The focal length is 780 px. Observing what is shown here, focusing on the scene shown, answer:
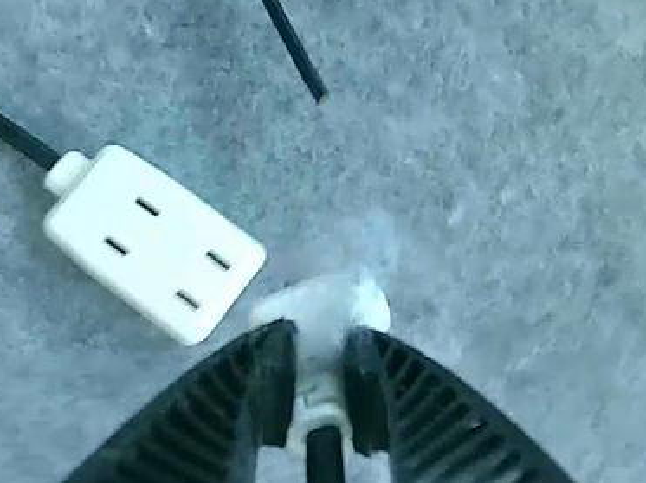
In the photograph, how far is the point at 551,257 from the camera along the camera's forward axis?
22.7 cm

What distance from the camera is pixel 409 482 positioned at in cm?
9.3

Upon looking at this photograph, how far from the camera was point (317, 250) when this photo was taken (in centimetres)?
21.7

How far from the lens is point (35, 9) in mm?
207

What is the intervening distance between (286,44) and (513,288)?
95 mm

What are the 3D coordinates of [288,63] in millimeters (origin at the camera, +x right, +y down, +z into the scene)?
(-10, -49, 215)

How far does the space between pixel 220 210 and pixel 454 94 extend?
0.074 meters

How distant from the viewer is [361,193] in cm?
21.9

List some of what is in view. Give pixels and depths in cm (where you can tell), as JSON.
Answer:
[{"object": "white outlet block", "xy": [156, 243], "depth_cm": 19.7}, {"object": "white plug", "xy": [323, 309]}]

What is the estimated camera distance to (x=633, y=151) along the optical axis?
0.230 m

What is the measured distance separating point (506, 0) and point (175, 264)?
0.121 m

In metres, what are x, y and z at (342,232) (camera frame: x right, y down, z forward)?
(0.005, -0.002, 0.218)

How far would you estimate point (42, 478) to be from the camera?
0.213 m

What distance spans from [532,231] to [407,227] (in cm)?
3.8

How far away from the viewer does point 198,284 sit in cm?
19.8
